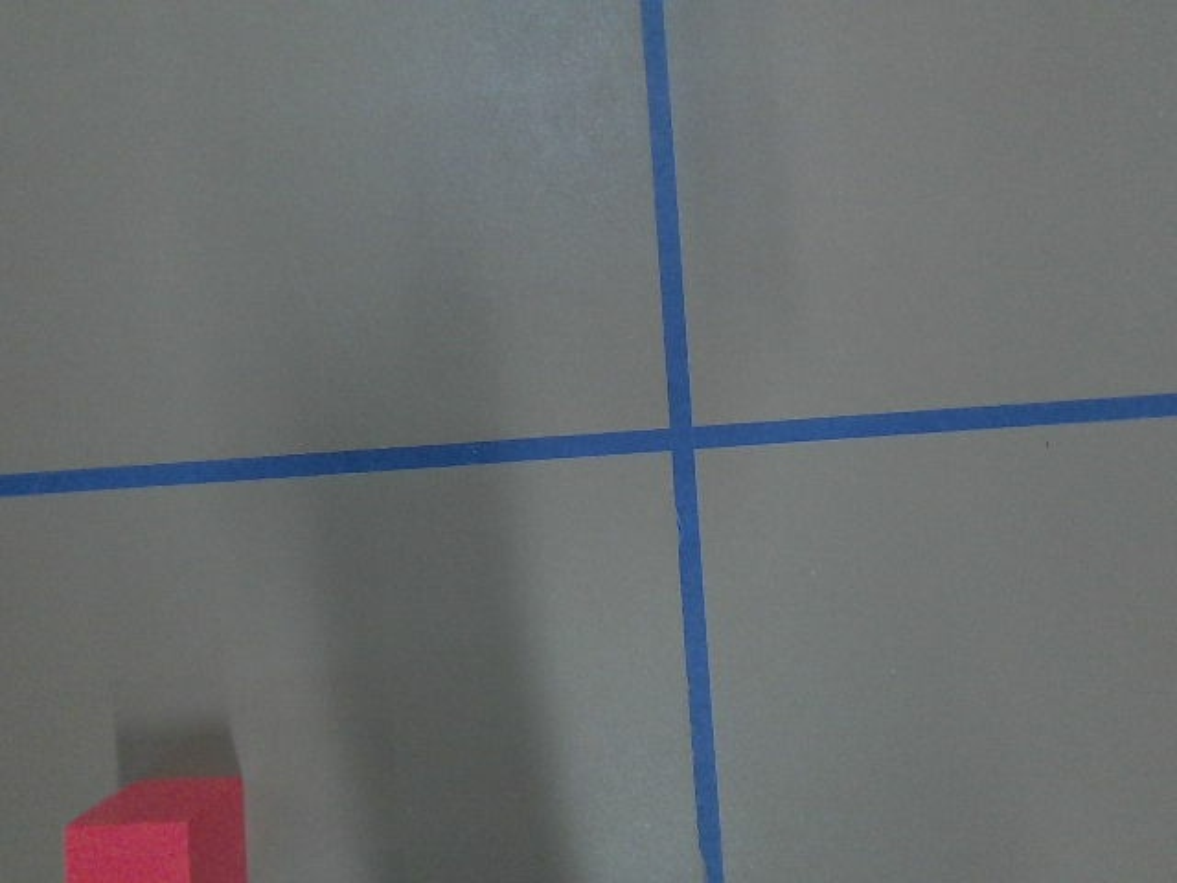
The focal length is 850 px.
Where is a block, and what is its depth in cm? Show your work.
Pixel: (166, 828)
Endpoints: (67, 830), (243, 830)
Size in pixels = 243 - 67 = 176 px
Real size ≈ 7.0 cm
Distance from the camera = focal length * real size / size in pixels = 850 * 7.0 / 176 = 33.8 cm
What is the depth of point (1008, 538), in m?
0.38
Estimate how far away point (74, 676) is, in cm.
38.4
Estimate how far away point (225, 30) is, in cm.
38.7
